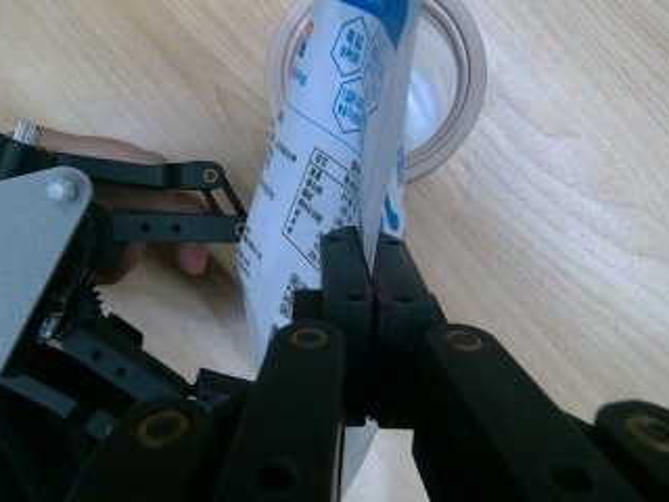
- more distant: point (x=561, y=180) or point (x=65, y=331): Point (x=561, y=180)
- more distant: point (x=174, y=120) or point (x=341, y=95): Point (x=174, y=120)
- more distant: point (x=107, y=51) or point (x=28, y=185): Point (x=107, y=51)
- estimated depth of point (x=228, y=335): 262 mm
